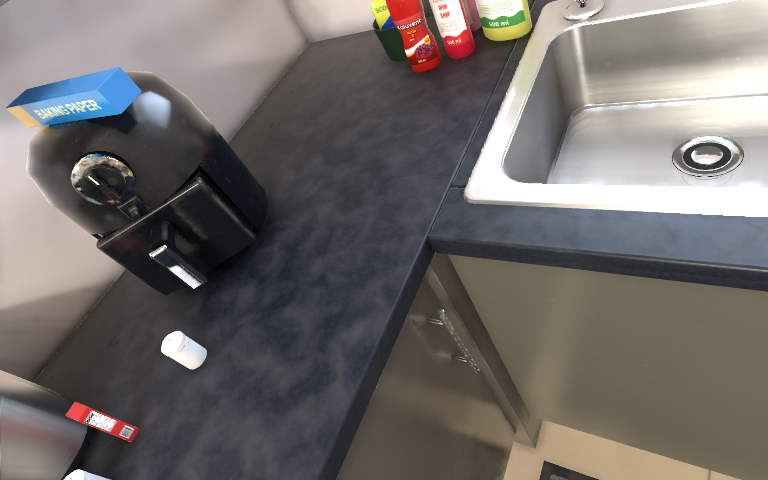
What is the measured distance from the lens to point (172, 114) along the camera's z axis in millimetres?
636

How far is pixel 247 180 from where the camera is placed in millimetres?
763

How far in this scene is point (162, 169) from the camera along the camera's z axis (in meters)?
0.622

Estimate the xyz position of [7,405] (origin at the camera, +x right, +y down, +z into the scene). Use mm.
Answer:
(-457, 201, 552)

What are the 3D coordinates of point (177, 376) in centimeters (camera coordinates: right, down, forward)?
(-29.4, 19.4, 64.8)

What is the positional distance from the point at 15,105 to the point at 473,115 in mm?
662

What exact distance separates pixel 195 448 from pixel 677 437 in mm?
861

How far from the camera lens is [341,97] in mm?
974

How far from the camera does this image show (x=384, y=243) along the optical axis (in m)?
0.645

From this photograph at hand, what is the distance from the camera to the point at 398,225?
65.6 centimetres

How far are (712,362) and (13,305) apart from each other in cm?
106.8

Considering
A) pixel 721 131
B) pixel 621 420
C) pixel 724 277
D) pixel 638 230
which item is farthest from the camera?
pixel 621 420

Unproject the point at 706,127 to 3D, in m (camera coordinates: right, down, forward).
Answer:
(0.525, -0.183, 0.741)

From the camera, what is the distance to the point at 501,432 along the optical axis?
1.038 m

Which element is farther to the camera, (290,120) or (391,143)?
(290,120)

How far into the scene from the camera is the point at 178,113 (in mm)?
645

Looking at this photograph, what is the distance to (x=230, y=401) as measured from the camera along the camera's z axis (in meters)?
0.580

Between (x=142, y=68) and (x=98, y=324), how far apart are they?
1.623 feet

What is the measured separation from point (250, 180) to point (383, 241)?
0.279 metres

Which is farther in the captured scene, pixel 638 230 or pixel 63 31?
pixel 63 31

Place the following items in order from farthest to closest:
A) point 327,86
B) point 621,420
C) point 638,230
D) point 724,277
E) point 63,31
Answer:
point 327,86, point 621,420, point 63,31, point 638,230, point 724,277

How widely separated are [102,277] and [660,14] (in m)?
1.070

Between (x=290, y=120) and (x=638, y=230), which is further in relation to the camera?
(x=290, y=120)
